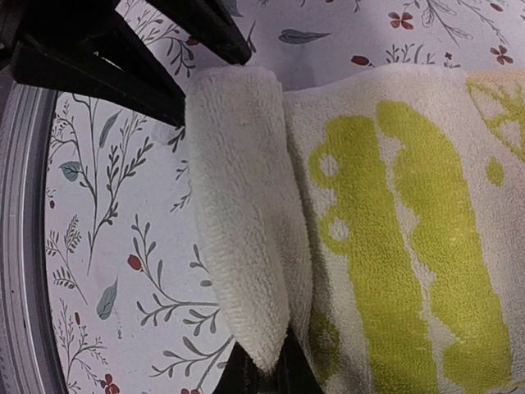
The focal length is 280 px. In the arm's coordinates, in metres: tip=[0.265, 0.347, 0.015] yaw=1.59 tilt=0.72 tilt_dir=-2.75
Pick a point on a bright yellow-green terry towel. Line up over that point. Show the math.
Bright yellow-green terry towel: at (407, 153)
Spot straight below the gripper: (271, 334)
Gap right in the picture ≈ 0.055 m
Gap up in the picture ≈ 0.063 m
Picture right, in the arm's axes = (cos(yaw), sin(yaw)) = (cos(1.59), sin(1.59)) = (-0.019, 1.000)
Picture up, in the arm's axes = (-sin(yaw), cos(yaw)) = (-1.000, -0.019)
Move = gap right × picture right + gap up × picture up = 0.055 × (-0.019, 1.000) + 0.063 × (-1.000, -0.019) = (-0.064, 0.054) m
Goal = tip + move = (0.265, 0.347) + (-0.064, 0.054) = (0.201, 0.401) m
Length of the move = √((-0.064)² + 0.054²) = 0.084 m
Lined up already (within 0.02 m)? 0.084 ≥ 0.02, so no
